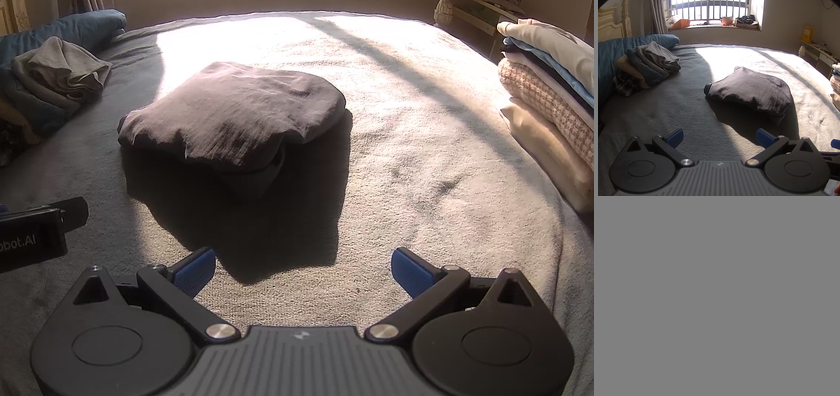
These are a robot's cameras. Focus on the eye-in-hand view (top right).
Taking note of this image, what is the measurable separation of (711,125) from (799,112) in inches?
12.51

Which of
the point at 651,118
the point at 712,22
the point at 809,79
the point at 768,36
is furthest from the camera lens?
the point at 712,22

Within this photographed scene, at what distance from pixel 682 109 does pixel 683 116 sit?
1.20 inches

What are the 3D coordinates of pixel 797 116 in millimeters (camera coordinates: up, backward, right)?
(-46, -323, 268)

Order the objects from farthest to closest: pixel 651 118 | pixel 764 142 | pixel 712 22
1. pixel 712 22
2. pixel 651 118
3. pixel 764 142

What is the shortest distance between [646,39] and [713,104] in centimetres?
74.1

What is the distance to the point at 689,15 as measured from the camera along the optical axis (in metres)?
1.876

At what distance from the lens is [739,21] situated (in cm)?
142.7

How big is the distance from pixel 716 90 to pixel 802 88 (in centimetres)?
43.9

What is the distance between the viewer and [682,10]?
1.794 metres

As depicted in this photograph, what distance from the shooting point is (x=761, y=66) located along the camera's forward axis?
1.984 ft

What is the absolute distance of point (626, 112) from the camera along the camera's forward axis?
31.9 centimetres

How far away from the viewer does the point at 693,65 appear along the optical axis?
1.915 ft

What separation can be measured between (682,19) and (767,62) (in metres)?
1.646

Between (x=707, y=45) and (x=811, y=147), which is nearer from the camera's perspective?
(x=811, y=147)

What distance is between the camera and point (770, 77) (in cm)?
41.7

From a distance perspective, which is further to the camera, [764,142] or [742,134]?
[742,134]

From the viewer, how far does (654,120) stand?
0.306 meters

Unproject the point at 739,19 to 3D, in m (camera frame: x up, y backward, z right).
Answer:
(1.369, -1.469, 0.322)

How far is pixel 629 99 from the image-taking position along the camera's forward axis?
37.3cm

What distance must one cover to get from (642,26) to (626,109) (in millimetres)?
1539

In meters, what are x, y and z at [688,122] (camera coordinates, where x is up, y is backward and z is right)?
(-0.053, -0.304, -0.088)

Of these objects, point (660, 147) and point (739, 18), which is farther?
point (739, 18)
